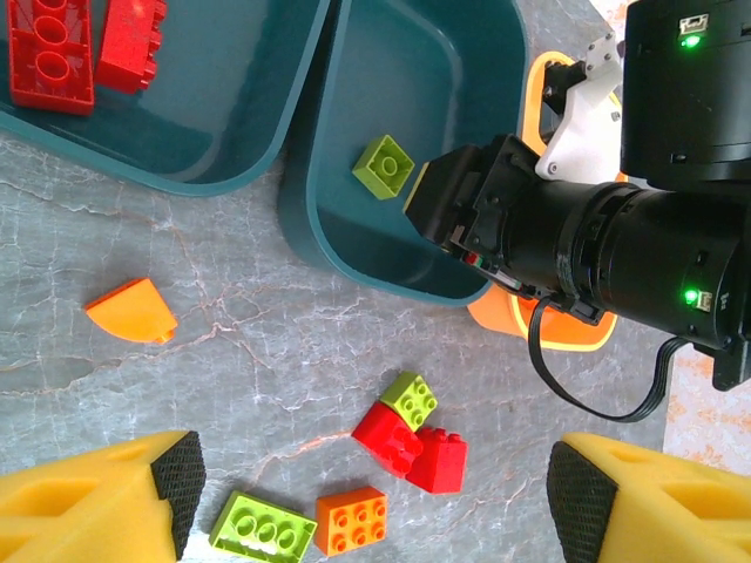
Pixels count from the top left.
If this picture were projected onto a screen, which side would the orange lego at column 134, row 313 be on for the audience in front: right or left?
left
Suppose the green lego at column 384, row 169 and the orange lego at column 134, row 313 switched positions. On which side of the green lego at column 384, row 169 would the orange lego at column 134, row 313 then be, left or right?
right
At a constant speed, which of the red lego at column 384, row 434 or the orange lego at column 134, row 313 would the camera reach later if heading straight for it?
the red lego
